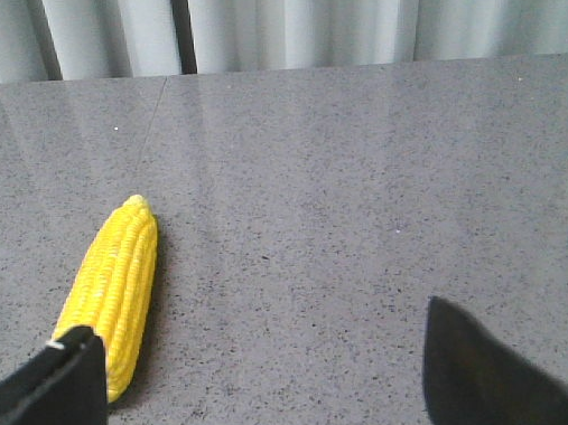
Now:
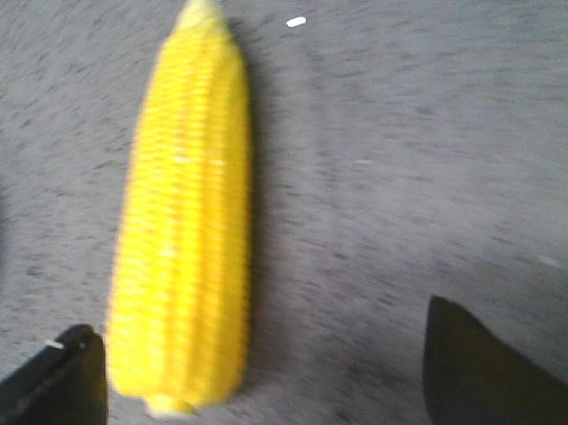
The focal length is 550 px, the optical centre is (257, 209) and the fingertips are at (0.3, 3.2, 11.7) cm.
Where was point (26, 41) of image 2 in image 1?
[13, 225]
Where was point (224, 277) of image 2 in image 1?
[130, 313]
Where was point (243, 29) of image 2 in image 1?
[161, 220]
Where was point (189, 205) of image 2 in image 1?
[114, 275]
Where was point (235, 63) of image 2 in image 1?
[154, 223]
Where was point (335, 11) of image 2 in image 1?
[218, 212]
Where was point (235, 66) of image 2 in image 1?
[154, 224]
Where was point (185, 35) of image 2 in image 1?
[126, 207]
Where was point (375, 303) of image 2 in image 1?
[225, 352]
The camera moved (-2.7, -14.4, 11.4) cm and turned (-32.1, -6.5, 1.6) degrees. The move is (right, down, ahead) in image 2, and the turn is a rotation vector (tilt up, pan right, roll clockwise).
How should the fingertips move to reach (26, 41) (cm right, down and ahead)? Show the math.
In image 1: (13, 225)
Lens distortion: small
With the camera's turn undone = (13, 225) rotated by (32.1, 6.5, -1.6) degrees = (51, -100)
Parallax in y = -100 − 41 = -141 px
Pixels from centre = -100 − 209 = -309 px
Depth = (focal length × move down − pixels from centre × move ahead) / parallax = (550 × (-14.4) − (-309) × 11.4) / (-141) = (-7920 − (-3522.6)) / (-141) = -4397.4 / (-141) = 31.2 cm
Right of the camera ≈ -13.0 cm
Down from the camera ≈ -9.4 cm
Offset = (right, down, depth) − fingertips = (-13.0, -9.4, 31.2) − (0.3, 3.2, 11.7) = (-13.3, -12.6, 19.5) cm
Between the fingers? no
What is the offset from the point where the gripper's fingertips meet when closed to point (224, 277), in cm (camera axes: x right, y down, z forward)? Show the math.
In image 1: (130, 313)
Lens distortion: small
With the camera's turn undone = (130, 313) rotated by (32.1, 6.5, -1.6) degrees = (189, -3)
Parallax in y = -3 − 277 = -280 px
Pixels from centre = -3 − 209 = -212 px
Depth = (focal length × move down − pixels from centre × move ahead) / parallax = (550 × (-14.4) − (-212) × 11.4) / (-280) = (-7920 − (-2416.8)) / (-280) = -5503.2 / (-280) = 19.7 cm
Right of the camera = (x − centre x) × depth / focal length = (224 − 257) × 19.7 / 550 = -1.2 cm
Down from the camera = (y − centre y) × depth / focal length = (277 − 209) × 19.7 / 550 = 2.4 cm
Offset = (right, down, depth) − fingertips = (-1.2, 2.4, 19.7) − (0.3, 3.2, 11.7) = (-1.5, -0.8, 8.0) cm
Between the fingers? no
